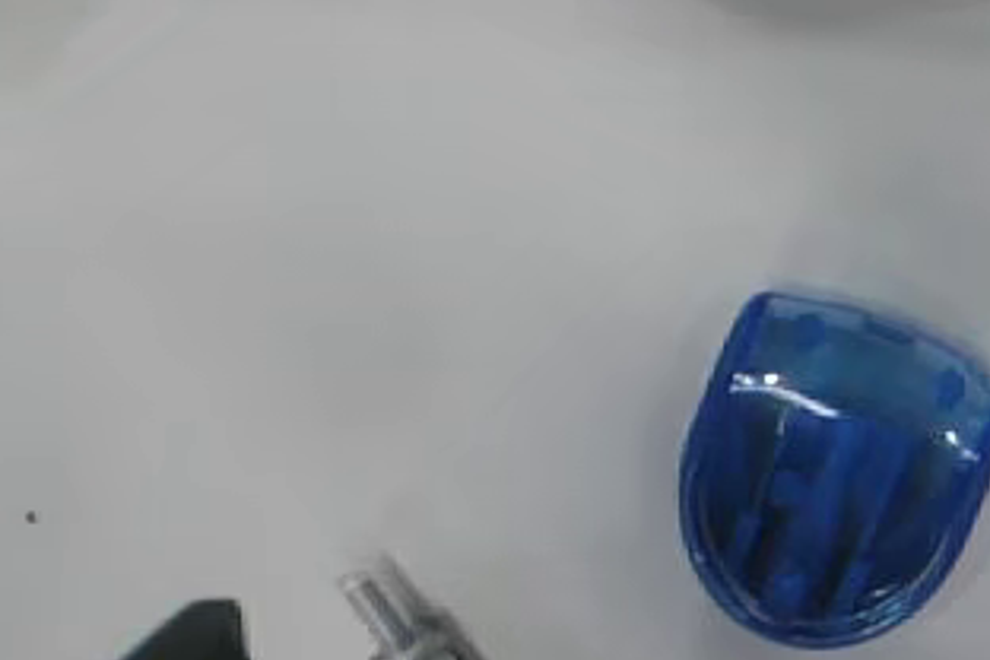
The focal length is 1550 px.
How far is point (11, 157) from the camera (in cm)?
22.2
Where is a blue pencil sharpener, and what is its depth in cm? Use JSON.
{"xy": [845, 442], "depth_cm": 18.8}
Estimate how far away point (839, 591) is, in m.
0.188
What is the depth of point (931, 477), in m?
0.187
